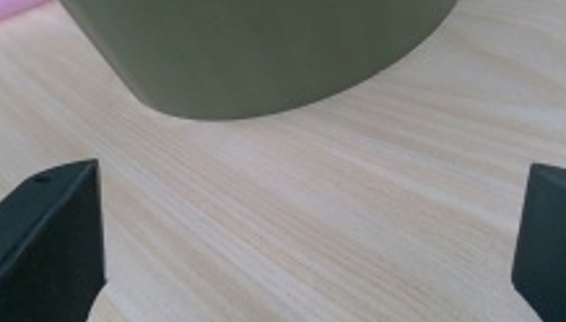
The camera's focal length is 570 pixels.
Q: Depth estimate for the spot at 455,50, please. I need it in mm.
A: 201
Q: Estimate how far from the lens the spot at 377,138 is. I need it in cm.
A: 18.3
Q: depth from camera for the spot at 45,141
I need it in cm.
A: 24.0
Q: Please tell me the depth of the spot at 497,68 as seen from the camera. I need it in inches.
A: 7.4
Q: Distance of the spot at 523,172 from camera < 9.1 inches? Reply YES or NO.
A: YES
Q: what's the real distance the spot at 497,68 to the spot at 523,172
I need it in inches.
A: 1.8
